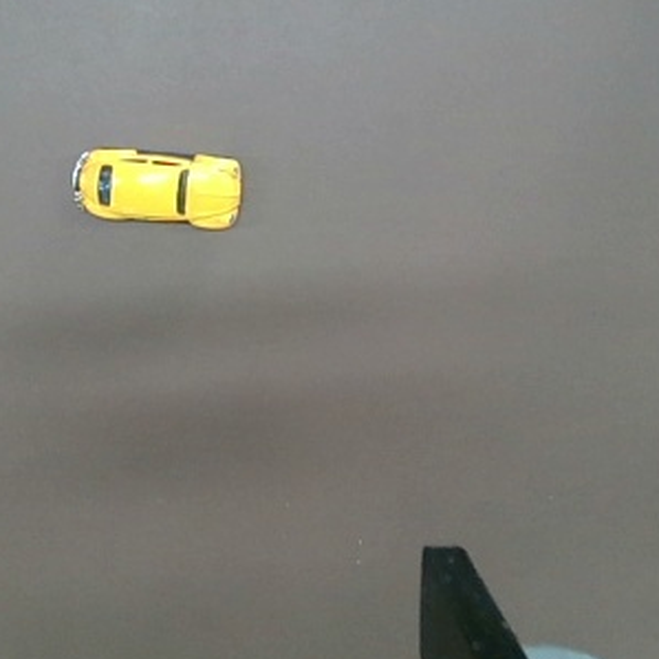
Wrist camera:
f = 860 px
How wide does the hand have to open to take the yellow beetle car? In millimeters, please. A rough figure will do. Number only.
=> 45
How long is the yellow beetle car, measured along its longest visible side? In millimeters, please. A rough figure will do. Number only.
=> 112
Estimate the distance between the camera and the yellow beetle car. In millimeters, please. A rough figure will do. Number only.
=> 550
